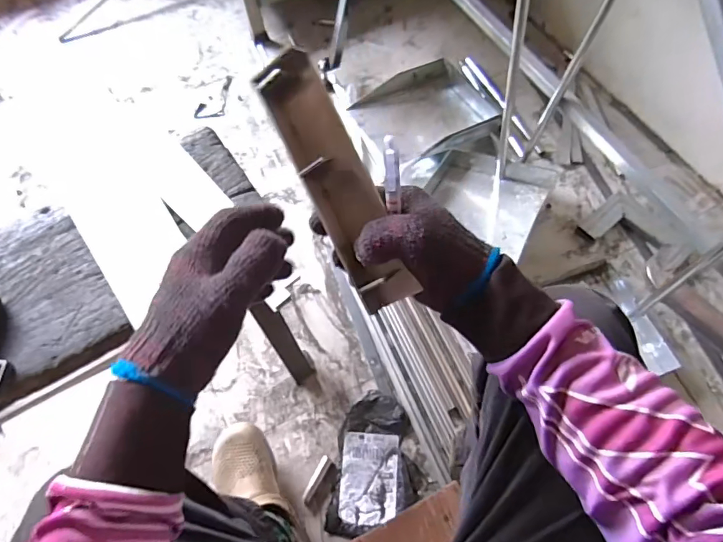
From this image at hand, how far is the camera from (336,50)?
1.14 m

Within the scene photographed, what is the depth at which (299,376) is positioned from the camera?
88.3 cm

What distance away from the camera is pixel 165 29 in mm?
1361

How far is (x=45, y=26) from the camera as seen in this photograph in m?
1.38

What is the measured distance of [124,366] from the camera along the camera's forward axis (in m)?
0.29

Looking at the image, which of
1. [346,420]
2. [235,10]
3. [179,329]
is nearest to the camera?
[179,329]

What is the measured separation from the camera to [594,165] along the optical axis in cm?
109.3

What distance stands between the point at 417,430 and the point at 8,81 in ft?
4.75

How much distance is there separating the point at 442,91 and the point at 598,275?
627 millimetres

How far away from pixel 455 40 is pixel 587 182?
0.60 m

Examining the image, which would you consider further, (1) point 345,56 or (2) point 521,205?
(1) point 345,56

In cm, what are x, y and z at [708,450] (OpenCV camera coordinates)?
(21.6, 11.2, 28.2)

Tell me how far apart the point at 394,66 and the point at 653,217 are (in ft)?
2.50

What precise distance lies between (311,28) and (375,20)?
19.6 cm

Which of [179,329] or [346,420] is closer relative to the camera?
[179,329]

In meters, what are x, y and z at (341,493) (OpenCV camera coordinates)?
(-0.034, 0.388, 0.790)

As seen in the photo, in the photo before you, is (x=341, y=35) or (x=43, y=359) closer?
(x=43, y=359)

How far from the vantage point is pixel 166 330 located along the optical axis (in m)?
0.29

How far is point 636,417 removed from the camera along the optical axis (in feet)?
0.97

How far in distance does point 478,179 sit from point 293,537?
825 mm

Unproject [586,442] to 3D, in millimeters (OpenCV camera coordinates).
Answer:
(151, 115, 305)

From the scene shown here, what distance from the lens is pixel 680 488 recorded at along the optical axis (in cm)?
27.4

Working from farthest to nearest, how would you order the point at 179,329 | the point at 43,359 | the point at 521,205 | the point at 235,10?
the point at 235,10, the point at 521,205, the point at 43,359, the point at 179,329
